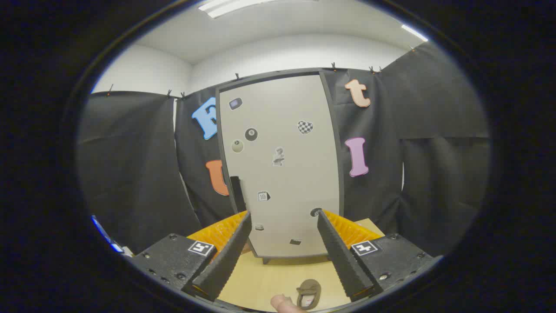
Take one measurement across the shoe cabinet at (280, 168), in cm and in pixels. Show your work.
True size ≈ 34.7 cm
Opposite edges: (230, 176), (337, 160)
Apparent size = √((337 - 230)² + (176 - 160)²) = 108 px
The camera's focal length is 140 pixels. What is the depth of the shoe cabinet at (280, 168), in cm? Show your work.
Distance = focal length × true size / apparent size = 140 × 34.7 / 108 = 45.0 cm
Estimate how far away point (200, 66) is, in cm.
117.5
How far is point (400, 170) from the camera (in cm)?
90.0
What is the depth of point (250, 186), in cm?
45.4
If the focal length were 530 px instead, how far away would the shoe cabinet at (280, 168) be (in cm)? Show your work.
Distance = focal length × true size / apparent size = 530 × 34.7 / 108 = 170.3 cm
